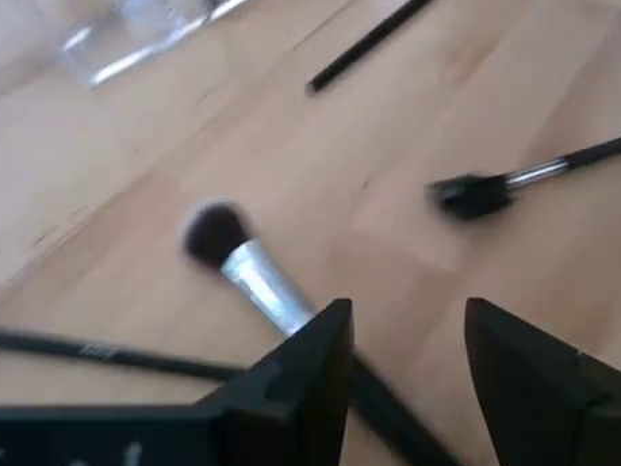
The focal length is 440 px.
Edge to edge, the thin dark brush @ x=217, y=233 spans 0.024m.
The thin dark brush @ x=217, y=233 appears at a camera distance of 0.163m.
The Euclidean distance from the thin dark brush @ x=217, y=233 to the black-handled makeup brush @ x=470, y=195 measures 0.094m.
